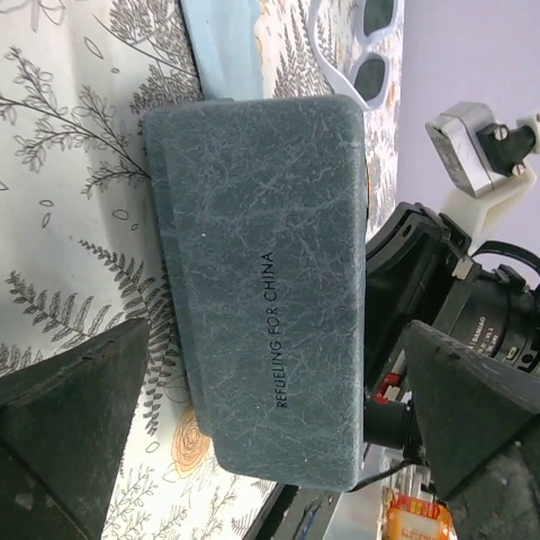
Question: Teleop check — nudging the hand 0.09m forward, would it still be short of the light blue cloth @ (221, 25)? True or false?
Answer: True

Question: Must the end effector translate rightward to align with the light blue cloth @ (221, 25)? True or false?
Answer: False

